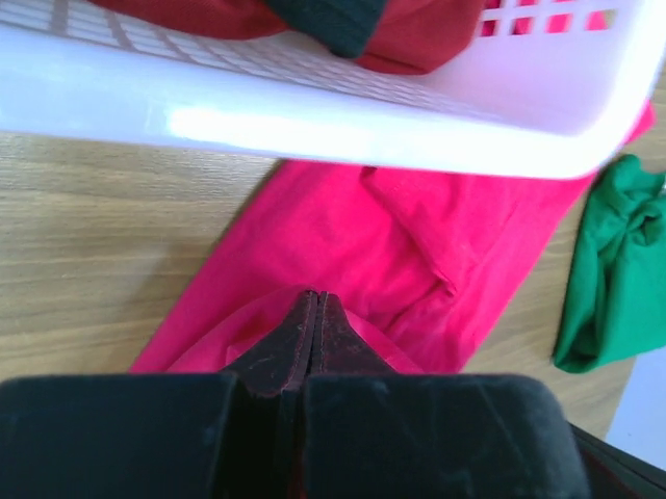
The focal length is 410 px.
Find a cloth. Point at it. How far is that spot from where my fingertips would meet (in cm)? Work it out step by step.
Where the fingertips would meet: at (319, 299), depth ≈ 14.9 cm
Cloth: at (614, 314), depth ≈ 35.9 cm
Ahead = object depth − fingertip depth = 35.9 − 14.9 = 21.0 cm
Right of the fingertips ≈ 25.4 cm
Down from the fingertips ≈ 3.6 cm
Distance = √(ahead² + right² + down²) = √(21.0² + 25.4² + 3.6²) = 33.2 cm
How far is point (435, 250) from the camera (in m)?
0.216
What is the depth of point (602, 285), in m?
0.364
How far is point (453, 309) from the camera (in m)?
0.257
